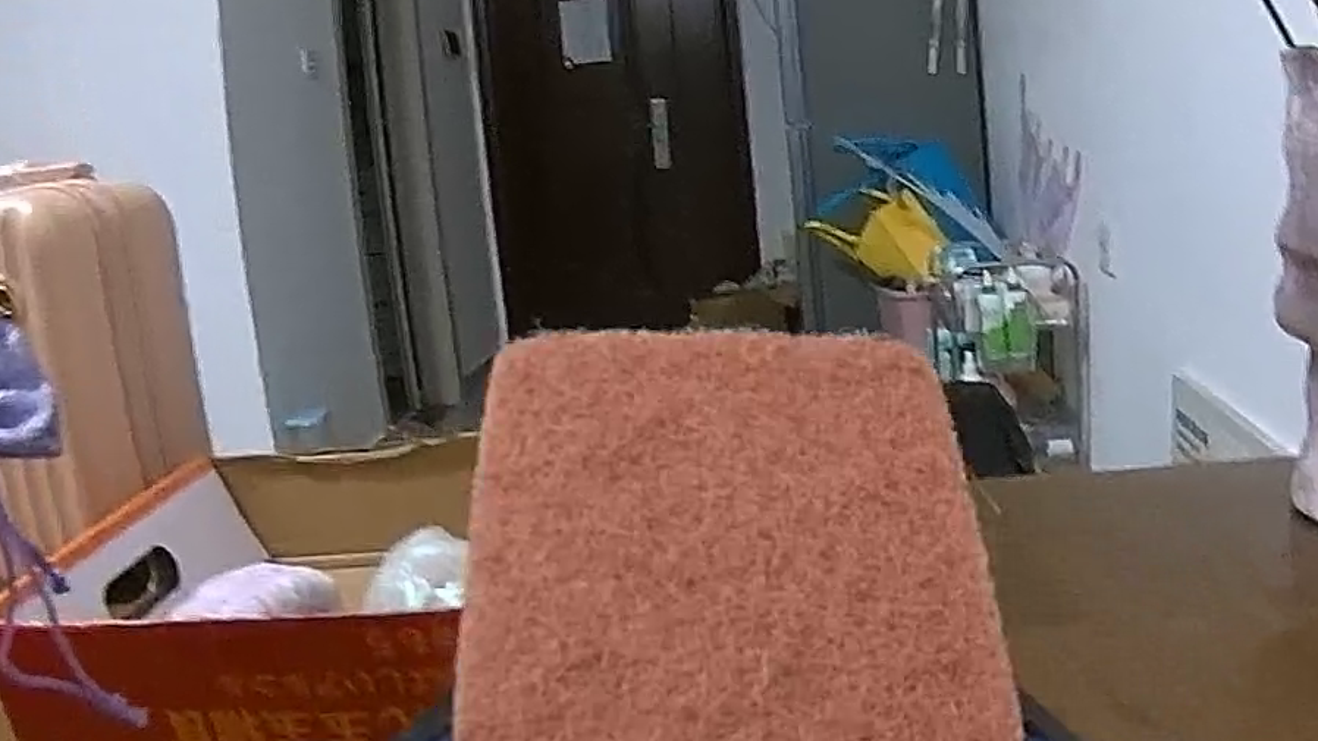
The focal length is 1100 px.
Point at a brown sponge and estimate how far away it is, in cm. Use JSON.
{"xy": [736, 699], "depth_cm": 11.8}
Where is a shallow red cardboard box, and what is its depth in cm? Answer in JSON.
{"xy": [229, 691], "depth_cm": 34.7}
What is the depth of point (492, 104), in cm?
467.3
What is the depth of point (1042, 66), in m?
2.133
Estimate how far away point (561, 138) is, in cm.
471.3
